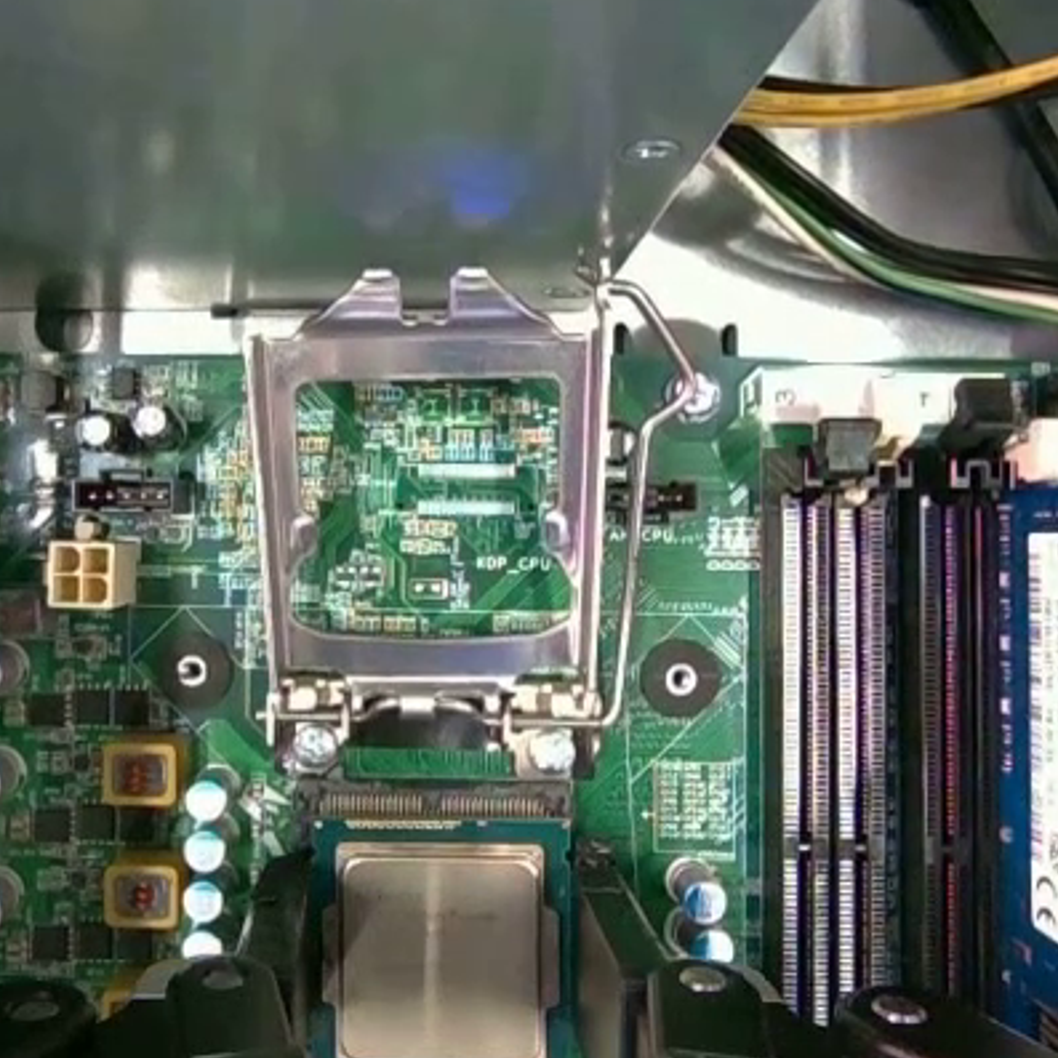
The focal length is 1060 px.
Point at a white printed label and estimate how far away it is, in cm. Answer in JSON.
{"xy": [1048, 550], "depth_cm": 14.0}
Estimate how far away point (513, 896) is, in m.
0.151
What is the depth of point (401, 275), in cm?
14.8
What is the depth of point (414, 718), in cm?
15.8
